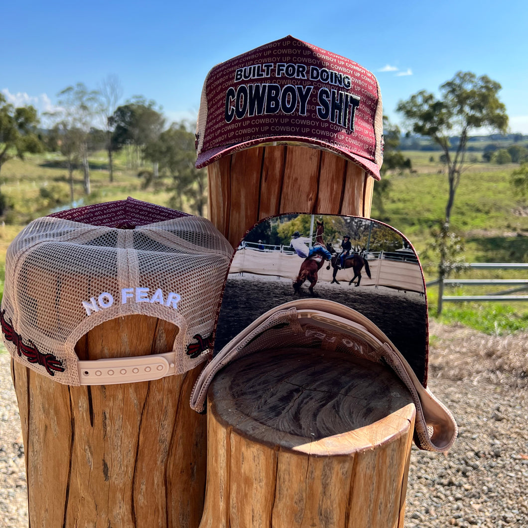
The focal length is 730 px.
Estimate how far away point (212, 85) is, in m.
0.782
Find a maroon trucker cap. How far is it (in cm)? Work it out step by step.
Pixel: (291, 103)
Edges: (202, 100), (381, 108)
Span in pixels = √((381 - 202)² + (108 - 100)²) = 179 px
Real span ≈ 18.0 cm
Depth = focal length × real span / span in pixels = 730 × 18.0 / 179 = 73.4 cm
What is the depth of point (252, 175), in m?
0.731
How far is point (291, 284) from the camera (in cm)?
66.7
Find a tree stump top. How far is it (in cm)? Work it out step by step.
Pixel: (311, 401)
Edges: (208, 393), (414, 410)
Span in pixels = √((414 - 208)² + (410 - 393)²) = 207 px
Real span ≈ 17.4 cm
Depth = focal length × real span / span in pixels = 730 × 17.4 / 207 = 61.4 cm
